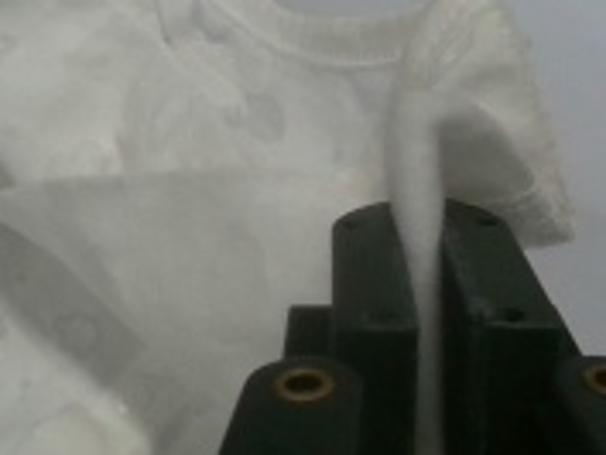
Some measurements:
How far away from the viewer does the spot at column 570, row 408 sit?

The distance from the camera to the spot at column 570, row 408 is 6.7 cm.

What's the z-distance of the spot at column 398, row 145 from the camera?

From the lens, the spot at column 398, row 145 is about 11.5 cm away.

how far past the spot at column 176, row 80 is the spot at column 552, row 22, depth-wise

The offset in depth of the spot at column 552, row 22 relative to the spot at column 176, row 80 is 9.1 cm.

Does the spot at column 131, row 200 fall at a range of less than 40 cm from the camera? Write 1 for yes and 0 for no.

1

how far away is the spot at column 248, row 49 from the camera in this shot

The spot at column 248, row 49 lies at roughly 18.6 cm from the camera.

